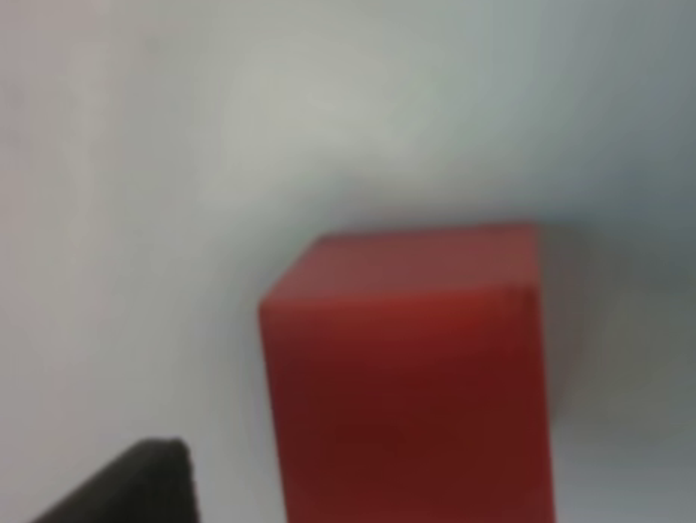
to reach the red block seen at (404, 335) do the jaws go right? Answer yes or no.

no

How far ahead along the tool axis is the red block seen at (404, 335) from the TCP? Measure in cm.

1.4 centimetres

